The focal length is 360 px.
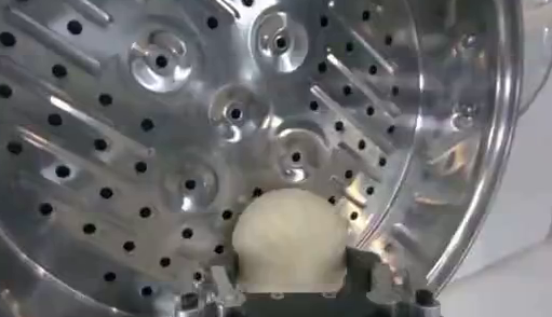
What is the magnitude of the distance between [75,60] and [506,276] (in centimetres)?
64.7

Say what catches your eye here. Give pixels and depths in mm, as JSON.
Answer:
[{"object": "perforated tray", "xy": [147, 135], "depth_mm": 208}]

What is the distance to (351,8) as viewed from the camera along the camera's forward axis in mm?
237

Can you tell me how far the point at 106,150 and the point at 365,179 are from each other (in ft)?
0.579

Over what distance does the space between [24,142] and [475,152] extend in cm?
26.6

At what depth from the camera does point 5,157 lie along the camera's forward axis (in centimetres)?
18.3

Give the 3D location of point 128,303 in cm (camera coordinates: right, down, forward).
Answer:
(-9.3, 9.1, 22.0)

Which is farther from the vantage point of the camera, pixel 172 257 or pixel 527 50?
pixel 527 50

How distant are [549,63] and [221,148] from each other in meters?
0.524

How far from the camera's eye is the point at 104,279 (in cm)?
21.3

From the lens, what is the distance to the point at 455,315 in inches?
19.70

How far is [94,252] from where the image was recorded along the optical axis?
0.208m

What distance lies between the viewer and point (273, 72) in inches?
8.94

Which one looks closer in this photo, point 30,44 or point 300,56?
point 30,44

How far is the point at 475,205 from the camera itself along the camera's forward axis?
226mm

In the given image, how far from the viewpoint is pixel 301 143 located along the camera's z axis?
9.62 inches

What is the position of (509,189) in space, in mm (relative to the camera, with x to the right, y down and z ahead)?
(361, 48, 543)
